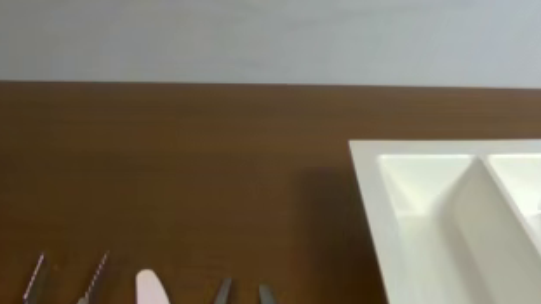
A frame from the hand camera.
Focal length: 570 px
Of the spot at (11, 172) and the spot at (213, 237), the one with the larger depth is the spot at (11, 172).
The estimated depth of the spot at (47, 237) from the camera is 398 mm.
The spot at (305, 231) appears at a camera distance of 400 mm.
The spot at (343, 103) has a depth from the camera of 586 mm.
The z-distance from the camera to the spot at (246, 28) is 602 mm.
The spot at (164, 188) is at a depth of 450 mm.
From the spot at (343, 103) to the spot at (47, 237) it is 318 mm.
